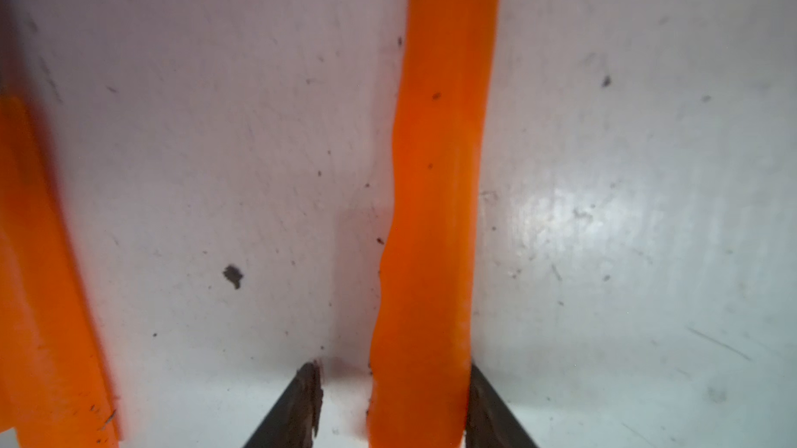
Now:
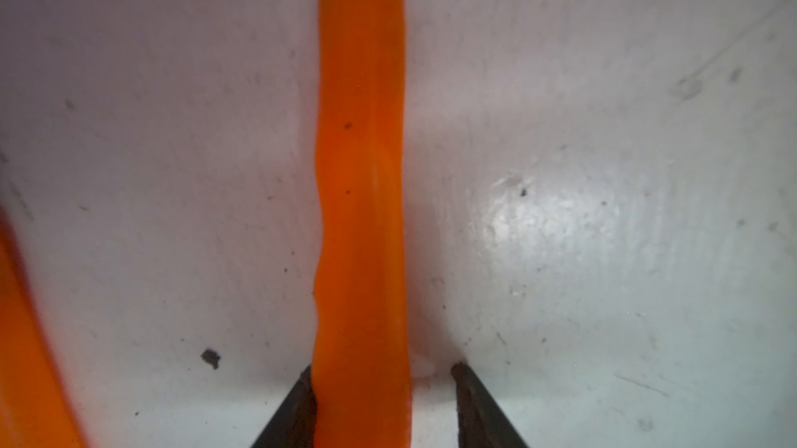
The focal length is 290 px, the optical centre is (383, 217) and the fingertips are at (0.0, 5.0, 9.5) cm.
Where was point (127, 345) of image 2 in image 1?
[149, 256]
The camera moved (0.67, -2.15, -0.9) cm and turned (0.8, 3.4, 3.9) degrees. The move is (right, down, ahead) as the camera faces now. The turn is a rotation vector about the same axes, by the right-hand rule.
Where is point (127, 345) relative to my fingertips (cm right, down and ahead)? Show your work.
Match in image 1: (149, 256)
Lens distortion: small
With the camera's turn undone = (149, 256) rotated by (-0.8, -3.4, -3.9) degrees = (122, 280)
Shift in y = 280 - 345 = -65 px
Pixels from centre = 280 - 217 = 63 px
Depth = (focal length * move down - pixels from centre * move ahead) / shift = (290 * (-2.15) - 63 * (-0.9)) / (-65) = (-623.5 - (-56.7)) / (-65) = -566.8 / (-65) = 8.7 cm
Right of the camera ≈ -7.7 cm
Down from the camera ≈ 3.6 cm
Offset = (right, down, depth) - fingertips = (-7.7, 3.6, 8.7) - (0.0, 5.0, 9.5) = (-7.7, -1.4, -0.8) cm
Between the fingers? no
